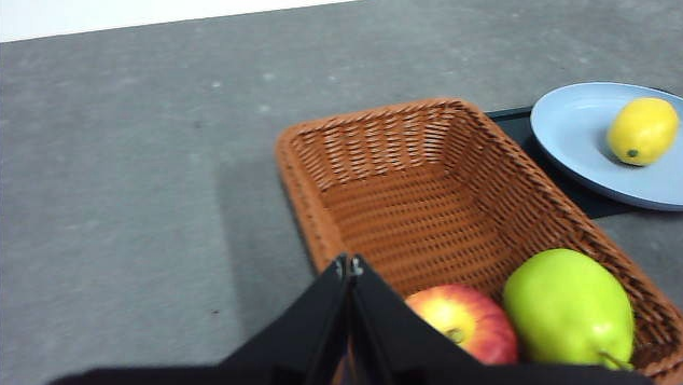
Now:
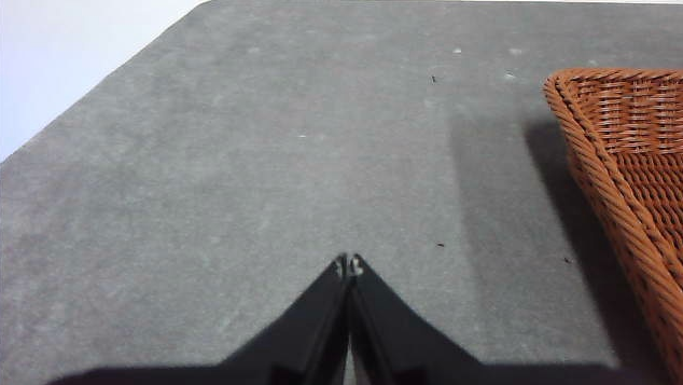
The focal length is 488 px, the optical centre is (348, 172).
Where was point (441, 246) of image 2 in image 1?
[216, 313]
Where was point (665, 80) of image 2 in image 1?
[367, 119]
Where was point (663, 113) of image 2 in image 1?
[372, 144]
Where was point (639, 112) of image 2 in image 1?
[355, 147]
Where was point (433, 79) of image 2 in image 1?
[196, 125]
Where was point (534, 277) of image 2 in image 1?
hidden
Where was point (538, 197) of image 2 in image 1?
[291, 238]
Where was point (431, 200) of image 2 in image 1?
[204, 267]
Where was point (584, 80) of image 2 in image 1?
[307, 133]
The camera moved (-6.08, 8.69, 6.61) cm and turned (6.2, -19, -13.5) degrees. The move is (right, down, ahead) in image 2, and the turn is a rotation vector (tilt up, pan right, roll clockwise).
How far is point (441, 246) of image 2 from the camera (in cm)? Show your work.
Match in image 1: (216, 313)
Lens distortion: small
Corrected for the turn = (216, 313) rotated by (-6.2, 19, 13.5) degrees = (343, 349)
Parallax in y = 349 - 246 = 103 px
Pixels from centre = 349 - 172 = 177 px
Depth = (focal length * move down - pixels from centre * move ahead) / parallax = (488 * 8.69 - 177 * 6.61) / 103 = (4240.72 - 1169.97) / 103 = 3070.75 / 103 = 29.8 cm
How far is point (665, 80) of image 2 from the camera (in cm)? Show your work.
Match in image 1: (367, 119)
Lens distortion: small
Corrected for the turn = (367, 119) rotated by (-6.2, 19, 13.5) degrees = (542, 196)
Parallax in x = 542 - 665 = -123 px
Pixels from centre = 542 - 348 = 194 px
Depth = (focal length * move right - pixels from centre * move ahead) / parallax = (488 * (-6.08) - 194 * 6.61) / (-123) = (-2967.04 - 1282.34) / (-123) = -4249.38 / (-123) = 34.5 cm
